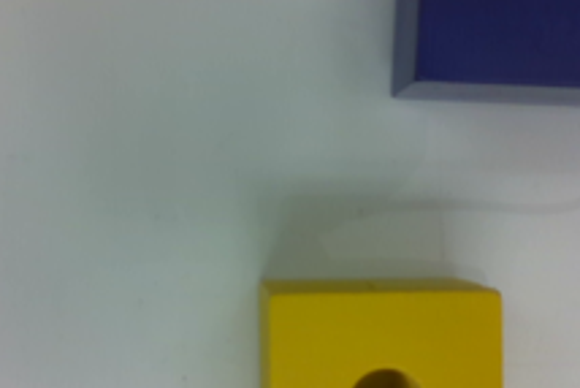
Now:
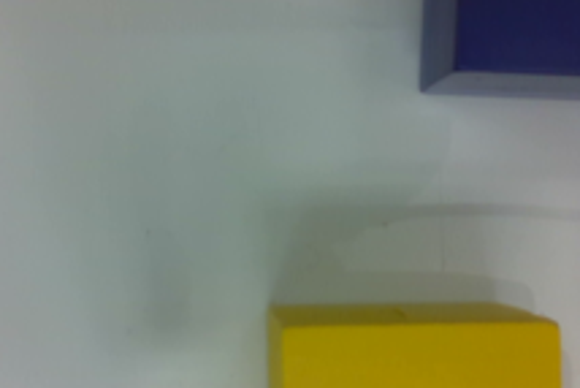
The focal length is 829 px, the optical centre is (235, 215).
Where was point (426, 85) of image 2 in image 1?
[396, 92]
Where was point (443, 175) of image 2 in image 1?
[414, 170]
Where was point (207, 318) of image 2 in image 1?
[208, 292]
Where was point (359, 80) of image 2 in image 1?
[341, 87]
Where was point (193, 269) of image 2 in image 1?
[197, 249]
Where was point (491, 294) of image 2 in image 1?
[455, 274]
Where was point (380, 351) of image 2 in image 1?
[351, 313]
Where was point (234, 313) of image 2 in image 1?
[232, 287]
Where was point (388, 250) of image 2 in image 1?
[366, 235]
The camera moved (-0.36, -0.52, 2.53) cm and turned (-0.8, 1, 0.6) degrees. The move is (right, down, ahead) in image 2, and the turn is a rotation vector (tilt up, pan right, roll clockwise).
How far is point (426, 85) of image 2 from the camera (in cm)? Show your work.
Same point in image 1: (396, 92)
Lens distortion: small
Without the rotation = (396, 92) rotated by (0.8, -1, -0.6) degrees = (380, 79)
Disparity in x = 380 - 426 = -46 px
Pixels from centre = 380 - 235 = 145 px
Depth = (focal length * move right - pixels from centre * move ahead) / disparity = (829 * (-0.36) - 145 * 2.53) / (-46) = (-298.44 - 366.85) / (-46) = -665.29 / (-46) = 14.5 cm
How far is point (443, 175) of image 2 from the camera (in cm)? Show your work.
Same point in image 1: (414, 170)
Lens distortion: small
Without the rotation = (414, 170) rotated by (0.8, -1, -0.6) degrees = (399, 157)
Disparity in x = 399 - 443 = -44 px
Pixels from centre = 399 - 235 = 164 px
Depth = (focal length * move right - pixels from centre * move ahead) / disparity = (829 * (-0.36) - 164 * 2.53) / (-44) = (-298.44 - 414.92) / (-44) = -713.36 / (-44) = 16.2 cm
